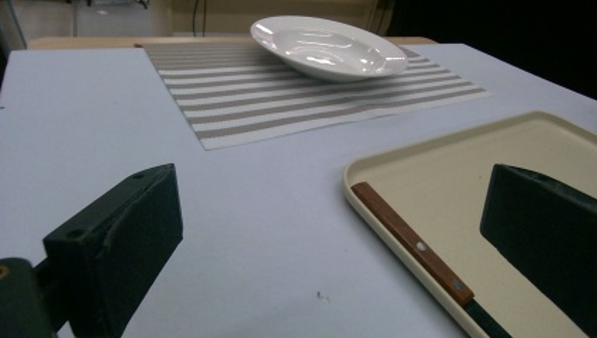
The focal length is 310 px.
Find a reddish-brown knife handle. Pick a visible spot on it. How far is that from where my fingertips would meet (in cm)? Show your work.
Where the fingertips would meet: pixel (325, 174), depth ≈ 11.2 cm
Reddish-brown knife handle: pixel (400, 230), depth ≈ 19.4 cm
Ahead = object depth - fingertip depth = 19.4 - 11.2 = 8.2 cm
Right of the fingertips ≈ 5.5 cm
Down from the fingertips ≈ 3.7 cm
Straight-line distance = sqrt(ahead^2 + right^2 + down^2) = sqrt(8.2^2 + 5.5^2 + 3.7^2) = 10.5 cm
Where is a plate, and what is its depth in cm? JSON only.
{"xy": [334, 52], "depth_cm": 45.2}
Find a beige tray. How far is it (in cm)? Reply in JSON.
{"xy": [428, 176], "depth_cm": 26.4}
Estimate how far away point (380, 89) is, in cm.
40.4
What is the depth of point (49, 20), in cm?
209.8
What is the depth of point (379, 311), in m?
0.165
